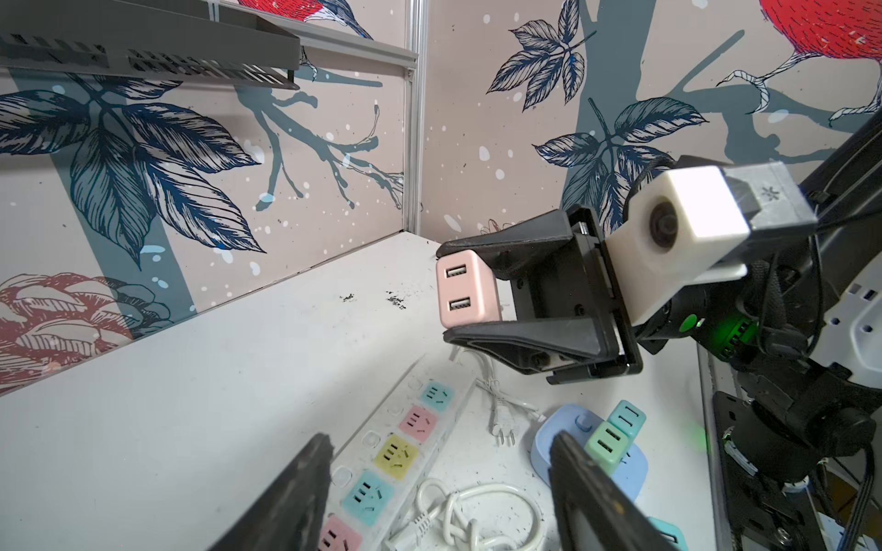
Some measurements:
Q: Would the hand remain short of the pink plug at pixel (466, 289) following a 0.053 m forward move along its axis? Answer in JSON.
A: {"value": true}
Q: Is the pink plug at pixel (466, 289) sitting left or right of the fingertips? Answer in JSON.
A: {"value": "right"}
